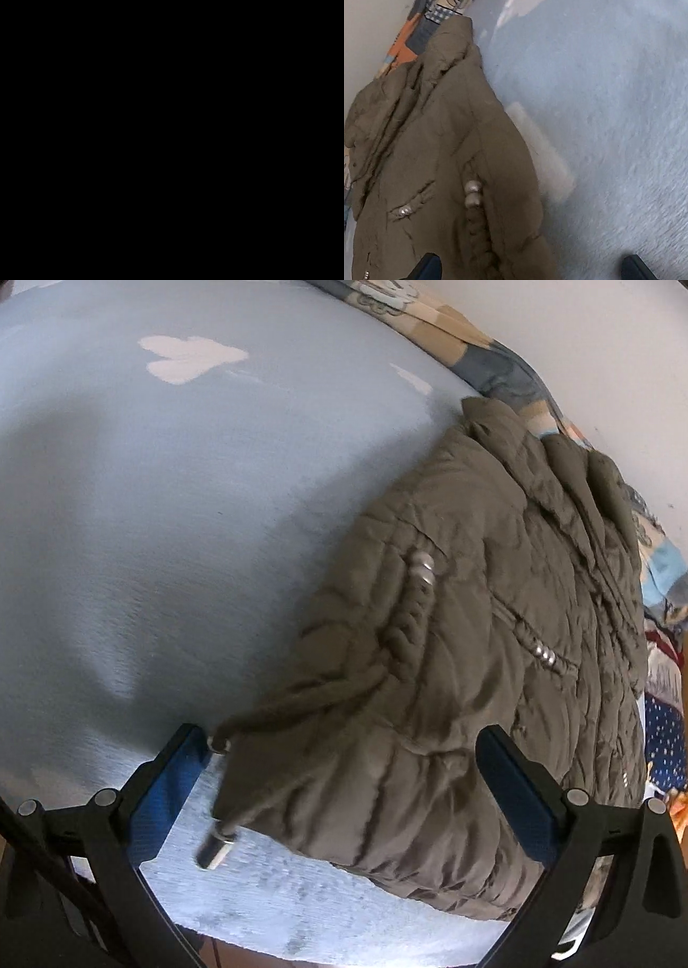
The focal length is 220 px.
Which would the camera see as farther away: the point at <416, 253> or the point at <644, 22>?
point at <416, 253>

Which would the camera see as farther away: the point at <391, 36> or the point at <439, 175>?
point at <391, 36>

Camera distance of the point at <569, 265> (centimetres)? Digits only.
10.7

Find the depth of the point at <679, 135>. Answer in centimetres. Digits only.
9.3

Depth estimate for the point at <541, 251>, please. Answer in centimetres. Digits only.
9.5

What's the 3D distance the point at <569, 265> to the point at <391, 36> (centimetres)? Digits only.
127.9

